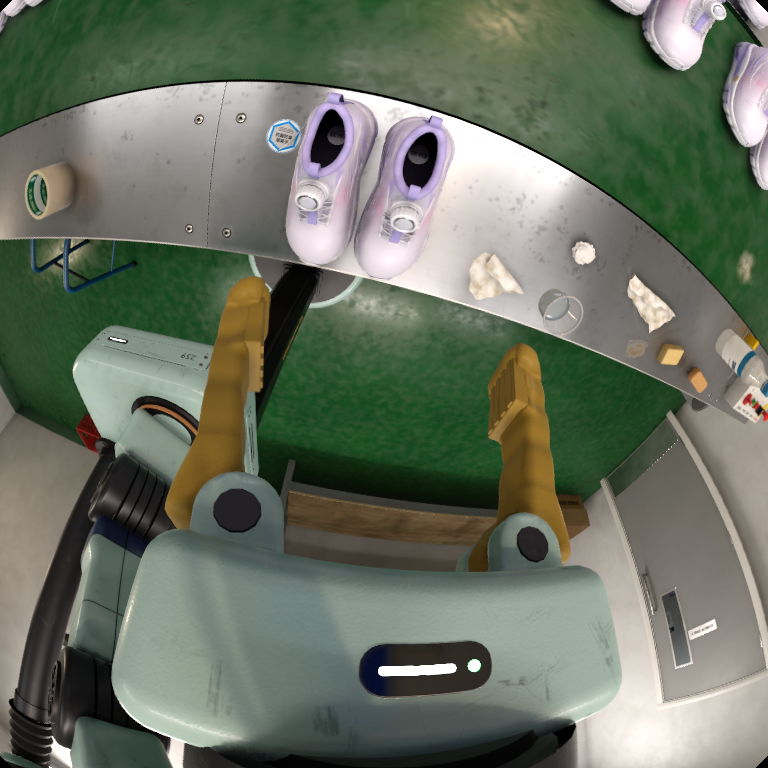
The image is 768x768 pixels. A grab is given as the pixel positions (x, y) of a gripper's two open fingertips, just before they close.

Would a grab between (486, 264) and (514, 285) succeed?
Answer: No

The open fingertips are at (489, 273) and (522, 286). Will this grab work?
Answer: No

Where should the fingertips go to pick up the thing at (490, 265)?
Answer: [[492, 285], [515, 267]]

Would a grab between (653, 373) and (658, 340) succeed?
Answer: No

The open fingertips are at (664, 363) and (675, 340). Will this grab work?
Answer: Yes

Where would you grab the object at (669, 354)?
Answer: [[666, 367], [670, 335]]

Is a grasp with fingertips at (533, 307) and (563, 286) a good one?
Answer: Yes

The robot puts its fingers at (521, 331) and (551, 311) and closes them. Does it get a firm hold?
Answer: No

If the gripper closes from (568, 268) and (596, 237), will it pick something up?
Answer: Yes

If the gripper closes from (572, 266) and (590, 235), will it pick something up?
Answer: Yes

